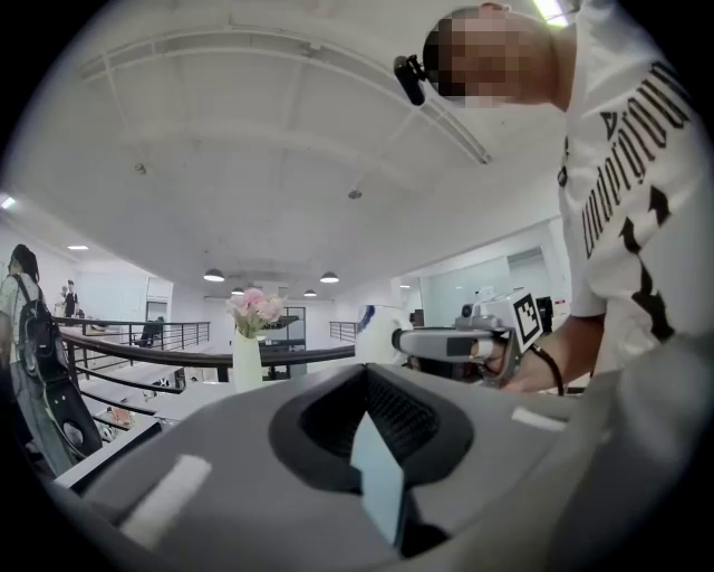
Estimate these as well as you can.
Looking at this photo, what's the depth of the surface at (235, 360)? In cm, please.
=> roughly 35.5 cm
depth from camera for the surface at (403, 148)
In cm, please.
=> roughly 197.3 cm
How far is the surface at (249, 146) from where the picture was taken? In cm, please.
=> roughly 171.4 cm
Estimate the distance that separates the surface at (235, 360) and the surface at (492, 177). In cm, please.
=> roughly 353.1 cm
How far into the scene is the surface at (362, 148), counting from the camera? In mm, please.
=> roughly 1992 mm
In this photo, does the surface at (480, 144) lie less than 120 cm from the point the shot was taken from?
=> no
